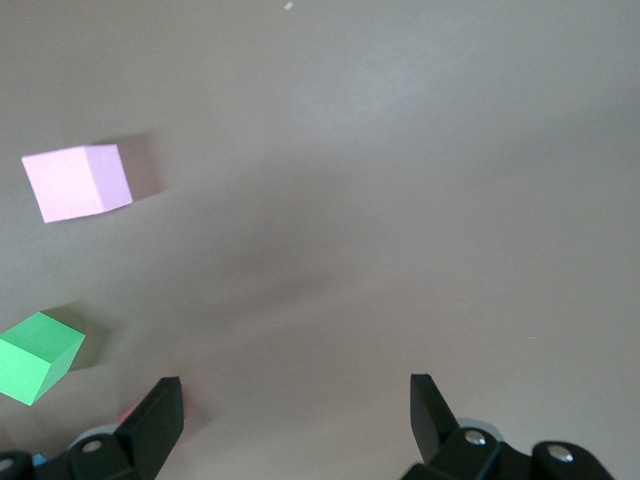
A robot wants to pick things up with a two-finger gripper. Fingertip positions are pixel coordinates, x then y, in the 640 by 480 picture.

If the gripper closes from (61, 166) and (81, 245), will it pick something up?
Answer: No

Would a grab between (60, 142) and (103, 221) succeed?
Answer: Yes

